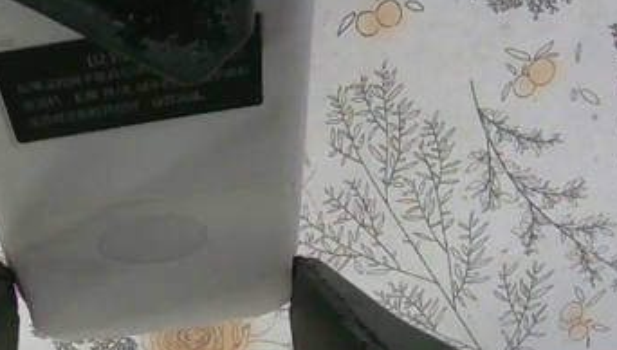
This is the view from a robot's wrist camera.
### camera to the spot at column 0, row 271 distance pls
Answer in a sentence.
The camera is 13 centimetres from the spot at column 0, row 271.

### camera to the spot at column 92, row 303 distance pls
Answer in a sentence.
The camera is 14 centimetres from the spot at column 92, row 303.

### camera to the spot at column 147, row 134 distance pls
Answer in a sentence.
The camera is 11 centimetres from the spot at column 147, row 134.

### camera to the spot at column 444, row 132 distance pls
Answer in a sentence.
The camera is 30 centimetres from the spot at column 444, row 132.

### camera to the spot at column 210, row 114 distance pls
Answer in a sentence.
The camera is 11 centimetres from the spot at column 210, row 114.

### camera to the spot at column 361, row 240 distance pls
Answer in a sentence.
The camera is 31 centimetres from the spot at column 361, row 240.

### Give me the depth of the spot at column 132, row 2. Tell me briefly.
Depth: 9 centimetres.

